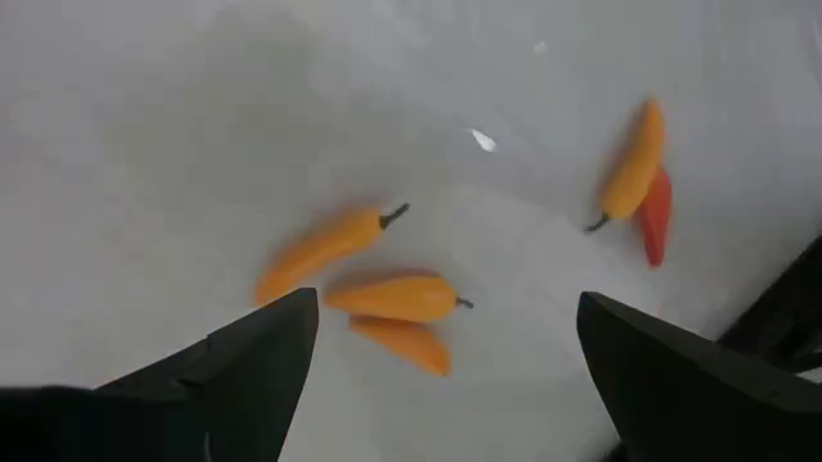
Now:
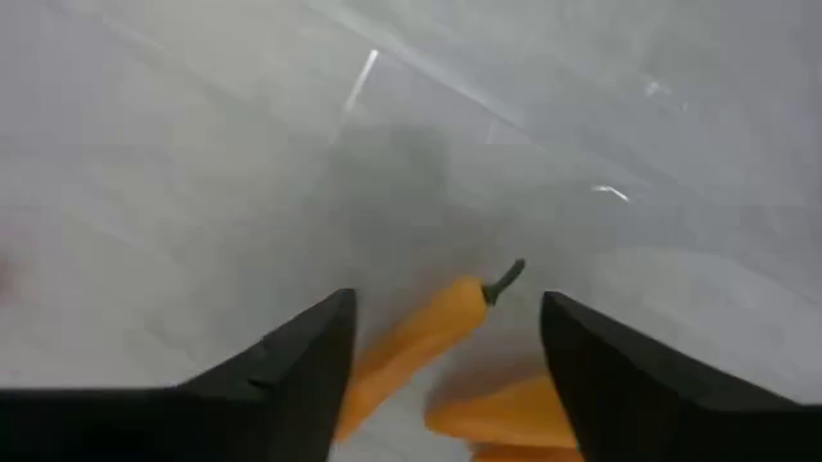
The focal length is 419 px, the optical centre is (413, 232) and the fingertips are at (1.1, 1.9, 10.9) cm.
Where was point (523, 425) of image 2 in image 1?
[392, 304]
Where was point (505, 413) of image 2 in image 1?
[384, 298]
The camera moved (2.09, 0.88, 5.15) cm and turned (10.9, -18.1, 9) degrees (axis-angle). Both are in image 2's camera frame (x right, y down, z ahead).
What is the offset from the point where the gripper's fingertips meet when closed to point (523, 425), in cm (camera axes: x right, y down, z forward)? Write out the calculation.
Same point in image 1: (392, 304)
Lens distortion: small
Corrected for the turn = (392, 304) rotated by (-10.9, 18.1, -9) degrees = (549, 387)
Disparity in y = 387 − 425 = -38 px
Pixels from centre = 387 − 232 = 155 px
Depth = (focal length × move down − pixels from centre × move ahead) / disparity = (419 × 0.88 − 155 × 5.15) / (-38) = (368.72 − 798.25) / (-38) = -429.53 / (-38) = 11.3 cm
Right of the camera = (x − centre x) × depth / focal length = (523 − 413) × 11.3 / 419 = 3.0 cm
Down from the camera = (y − centre y) × depth / focal length = (425 − 232) × 11.3 / 419 = 5.2 cm
From the fingertips = (right, down, depth) − fingertips = (3.0, 5.2, 11.3) − (1.1, 1.9, 10.9) = (1.9, 3.3, 0.4) cm
Between the fingers? no
